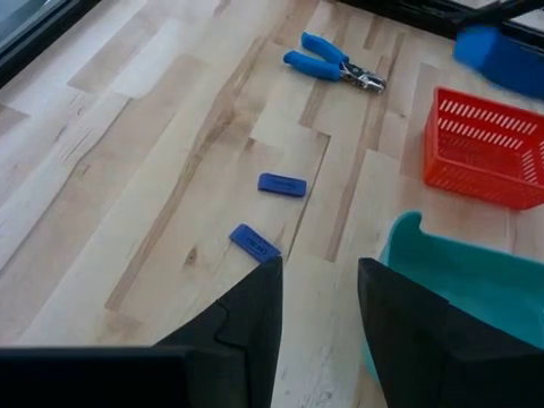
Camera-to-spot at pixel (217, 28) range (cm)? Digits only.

51.0

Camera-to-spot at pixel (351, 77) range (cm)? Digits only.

47.8

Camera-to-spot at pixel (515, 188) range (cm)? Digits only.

37.5

